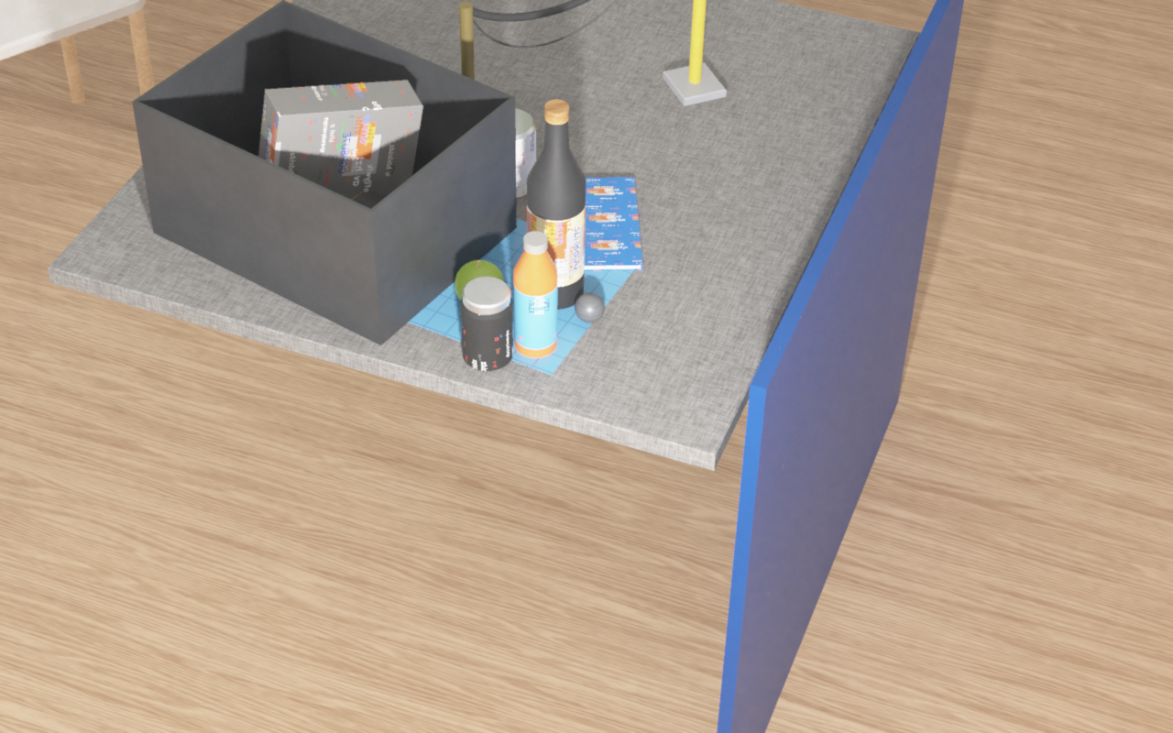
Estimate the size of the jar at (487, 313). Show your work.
Actual size ≈ 12.1 cm
Edges: (487, 277), (487, 370)
Size in pixels = 370 - 277 = 93 px
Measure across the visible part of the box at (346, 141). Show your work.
Actual size ≈ 20.7 cm
Edges: (260, 147), (417, 137)
Size in pixels = sqrt((417 - 260)^2 + (147 - 137)^2) = 157 px
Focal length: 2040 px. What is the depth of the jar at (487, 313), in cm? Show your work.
Depth = focal length * actual size / size in pixels = 2040 * 12.1 / 93 = 265.4 cm
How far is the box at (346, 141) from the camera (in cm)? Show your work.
Depth = focal length * actual size / size in pixels = 2040 * 20.7 / 157 = 269.0 cm
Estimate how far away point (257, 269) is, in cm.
271.8
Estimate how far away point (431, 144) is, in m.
2.834
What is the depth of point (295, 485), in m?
3.564
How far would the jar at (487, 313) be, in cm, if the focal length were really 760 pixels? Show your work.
Depth = focal length * actual size / size in pixels = 760 * 12.1 / 93 = 98.9 cm
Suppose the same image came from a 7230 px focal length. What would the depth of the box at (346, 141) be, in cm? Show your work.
Depth = focal length * actual size / size in pixels = 7230 * 20.7 / 157 = 953.3 cm
